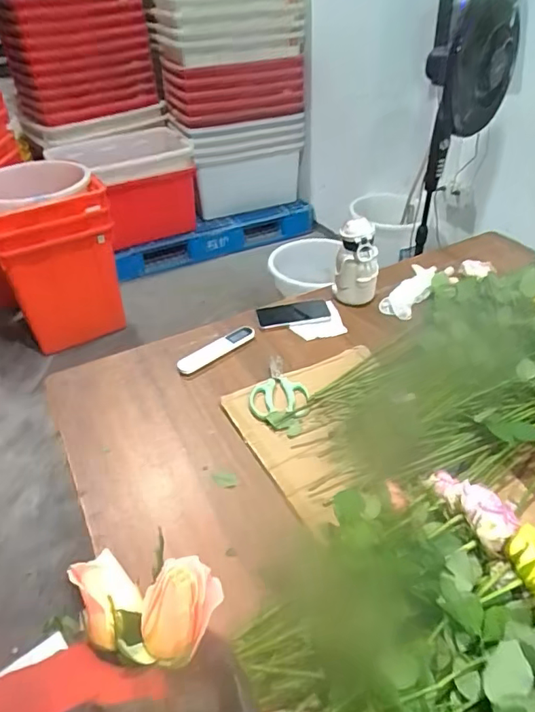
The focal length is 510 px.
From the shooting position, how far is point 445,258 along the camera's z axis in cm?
147.3

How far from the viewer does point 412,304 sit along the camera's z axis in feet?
4.086

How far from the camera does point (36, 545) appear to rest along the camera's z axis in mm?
1579

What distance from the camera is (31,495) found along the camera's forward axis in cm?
166.5

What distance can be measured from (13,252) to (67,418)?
1238 millimetres

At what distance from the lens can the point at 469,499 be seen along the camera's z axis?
0.603 metres

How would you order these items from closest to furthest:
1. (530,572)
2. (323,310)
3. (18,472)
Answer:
1. (530,572)
2. (323,310)
3. (18,472)

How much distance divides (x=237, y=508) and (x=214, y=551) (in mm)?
72

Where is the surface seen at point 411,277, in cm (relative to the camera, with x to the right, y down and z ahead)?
(37.0, -20.1, 131.6)

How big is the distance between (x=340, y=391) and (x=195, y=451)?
27.7cm

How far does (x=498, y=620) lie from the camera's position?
0.505m

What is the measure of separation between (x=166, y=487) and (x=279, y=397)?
264 millimetres

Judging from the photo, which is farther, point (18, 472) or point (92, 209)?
point (92, 209)

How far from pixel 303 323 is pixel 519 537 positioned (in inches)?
25.66

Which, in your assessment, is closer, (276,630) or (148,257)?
(276,630)

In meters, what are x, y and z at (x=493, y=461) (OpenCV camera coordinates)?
(0.332, 0.155, 0.752)

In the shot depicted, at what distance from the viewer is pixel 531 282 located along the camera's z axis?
105.8 cm

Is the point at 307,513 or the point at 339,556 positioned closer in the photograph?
the point at 339,556

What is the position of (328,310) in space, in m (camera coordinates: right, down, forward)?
(0.138, -0.102, 1.156)

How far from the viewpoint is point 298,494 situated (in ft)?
2.467

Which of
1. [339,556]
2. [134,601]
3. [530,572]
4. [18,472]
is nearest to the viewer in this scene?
[134,601]

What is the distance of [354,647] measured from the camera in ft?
1.729

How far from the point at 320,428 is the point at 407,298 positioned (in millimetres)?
542
